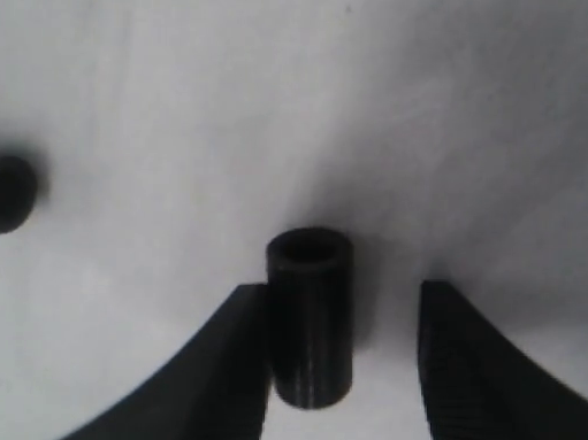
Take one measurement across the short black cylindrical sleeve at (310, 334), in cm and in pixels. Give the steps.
Real size ≈ 3.8 cm
Opposite edges: (310, 228), (310, 409)
Apparent size = 409 - 228 = 181 px
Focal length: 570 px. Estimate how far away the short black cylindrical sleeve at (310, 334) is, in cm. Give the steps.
Distance from the camera = focal length × real size / apparent size = 570 × 3.8 / 181 = 12.0 cm
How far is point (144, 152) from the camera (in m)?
0.134
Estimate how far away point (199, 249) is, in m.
0.140
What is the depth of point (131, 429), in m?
0.068
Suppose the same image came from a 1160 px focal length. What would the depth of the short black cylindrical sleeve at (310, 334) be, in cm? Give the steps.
Distance from the camera = focal length × real size / apparent size = 1160 × 3.8 / 181 = 24.4 cm
